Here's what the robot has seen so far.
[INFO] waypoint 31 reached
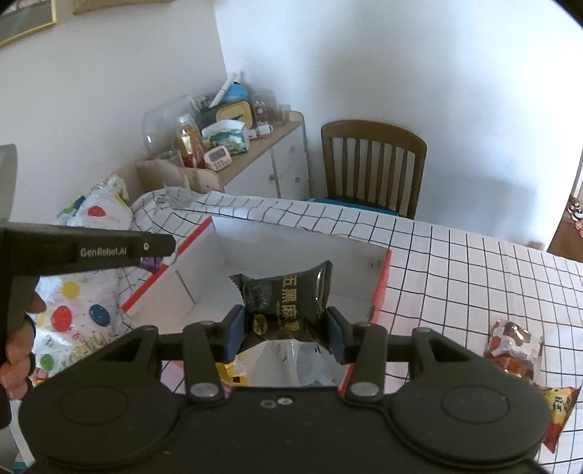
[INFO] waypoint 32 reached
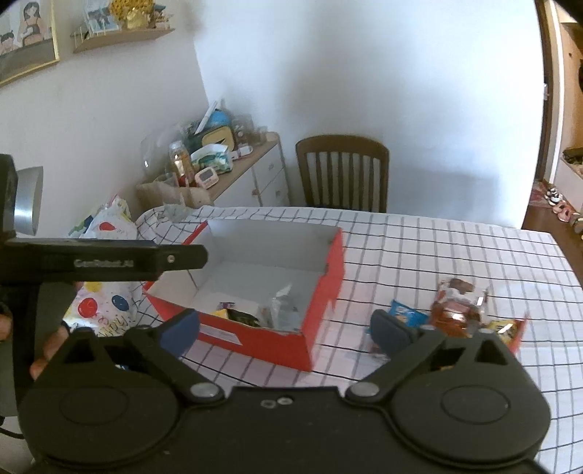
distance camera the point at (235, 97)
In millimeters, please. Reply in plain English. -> Looking through the camera, the point at (235, 97) is about 1146 mm away.
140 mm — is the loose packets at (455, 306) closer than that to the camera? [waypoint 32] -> No.
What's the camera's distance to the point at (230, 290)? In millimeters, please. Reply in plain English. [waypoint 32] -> The z-distance from the camera to the point at (230, 290) is 507 mm.
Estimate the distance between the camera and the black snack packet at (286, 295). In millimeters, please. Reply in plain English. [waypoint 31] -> The depth of the black snack packet at (286, 295) is 132 mm.
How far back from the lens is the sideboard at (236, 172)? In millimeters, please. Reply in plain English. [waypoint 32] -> In camera coordinates, the sideboard at (236, 172) has a depth of 944 mm.
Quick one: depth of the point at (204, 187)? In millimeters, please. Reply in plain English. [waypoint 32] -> Seen from the camera, the point at (204, 187) lies at a depth of 840 mm.
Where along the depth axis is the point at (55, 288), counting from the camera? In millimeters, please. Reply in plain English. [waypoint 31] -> From where the picture was taken, the point at (55, 288) is about 335 mm away.
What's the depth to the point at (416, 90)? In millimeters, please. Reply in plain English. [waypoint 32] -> The range from the camera to the point at (416, 90) is 865 mm.
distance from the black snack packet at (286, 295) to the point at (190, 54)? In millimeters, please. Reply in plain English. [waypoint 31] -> A string stretched from the black snack packet at (286, 295) to the point at (190, 54) would measure 1106 mm.
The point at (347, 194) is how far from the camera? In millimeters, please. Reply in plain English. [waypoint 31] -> Along the camera's viewing axis, the point at (347, 194) is 1180 mm out.
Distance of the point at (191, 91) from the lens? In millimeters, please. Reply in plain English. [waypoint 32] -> The z-distance from the camera to the point at (191, 91) is 1068 mm.
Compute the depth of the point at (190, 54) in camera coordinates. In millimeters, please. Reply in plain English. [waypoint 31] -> The point at (190, 54) sits 812 mm from the camera.
